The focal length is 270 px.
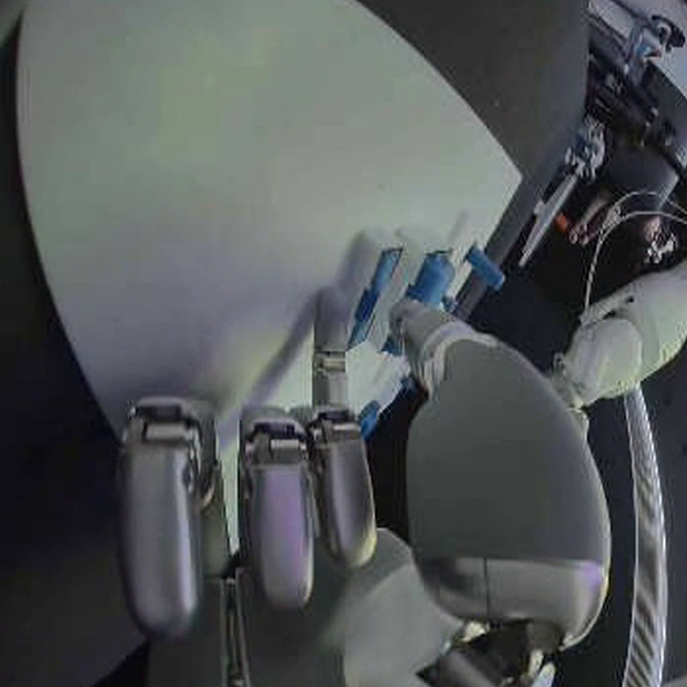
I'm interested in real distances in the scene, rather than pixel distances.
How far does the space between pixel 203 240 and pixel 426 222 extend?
5.28 inches

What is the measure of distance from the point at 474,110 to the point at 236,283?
14.5 centimetres

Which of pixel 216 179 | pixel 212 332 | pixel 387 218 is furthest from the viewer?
pixel 387 218

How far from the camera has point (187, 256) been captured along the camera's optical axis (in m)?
0.069

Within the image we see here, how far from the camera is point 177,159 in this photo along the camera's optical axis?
0.053 m

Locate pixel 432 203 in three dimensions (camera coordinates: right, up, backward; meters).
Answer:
(0.053, 0.070, -0.149)

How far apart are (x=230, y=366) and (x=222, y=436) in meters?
0.042

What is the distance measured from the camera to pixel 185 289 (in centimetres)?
7.4

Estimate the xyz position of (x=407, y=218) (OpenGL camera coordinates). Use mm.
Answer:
(35, 57, -141)

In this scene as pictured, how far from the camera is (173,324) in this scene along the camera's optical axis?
7.7cm

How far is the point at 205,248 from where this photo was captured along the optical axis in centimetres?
7.2

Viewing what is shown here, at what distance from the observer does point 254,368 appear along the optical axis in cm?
12.2

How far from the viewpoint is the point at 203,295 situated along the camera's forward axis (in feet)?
0.265

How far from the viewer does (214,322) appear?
0.297 ft

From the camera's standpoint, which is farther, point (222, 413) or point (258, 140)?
point (222, 413)

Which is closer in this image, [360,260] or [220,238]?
[220,238]

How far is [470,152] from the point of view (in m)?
0.142

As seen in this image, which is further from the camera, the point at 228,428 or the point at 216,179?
the point at 228,428

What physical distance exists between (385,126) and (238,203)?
0.061m

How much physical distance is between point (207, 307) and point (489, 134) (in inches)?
7.44

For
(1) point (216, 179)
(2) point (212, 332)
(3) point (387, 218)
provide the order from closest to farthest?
(1) point (216, 179)
(2) point (212, 332)
(3) point (387, 218)

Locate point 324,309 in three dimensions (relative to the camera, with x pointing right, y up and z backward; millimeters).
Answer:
(-9, 13, -129)

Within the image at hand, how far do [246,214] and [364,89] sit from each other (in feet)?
0.168
